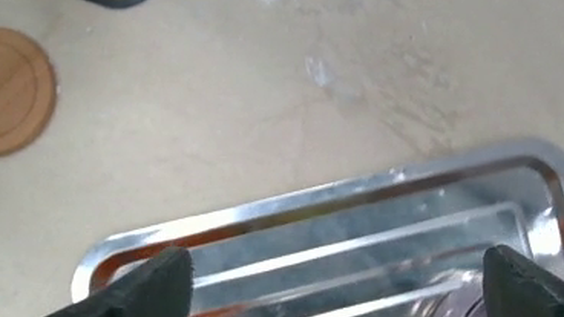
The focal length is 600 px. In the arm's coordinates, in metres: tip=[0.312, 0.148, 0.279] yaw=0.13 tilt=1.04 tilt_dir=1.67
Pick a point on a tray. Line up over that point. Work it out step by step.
Tray: at (322, 273)
Going straight down, the gripper lands at: (322, 273)
Error right in the image ≈ 0.000 m
Error up in the image ≈ 0.000 m
Image right, in the arm's axes = (cos(yaw), sin(yaw)) = (cos(0.13), sin(0.13)) = (0.992, 0.130)
Image up, in the arm's axes = (-sin(yaw), cos(yaw)) = (-0.130, 0.992)
Move = error right · image right + error up · image up = 0.000 · (0.992, 0.130) + 0.000 · (-0.130, 0.992) = (0.000, 0.000) m
Goal = tip + move = (0.312, 0.148) + (0.000, 0.000) = (0.312, 0.148) m
Distance to move = √(0.000² + 0.000²) = 0.000 m
Lined up already (within 0.02 m)? 0.000 < 0.02, so yes
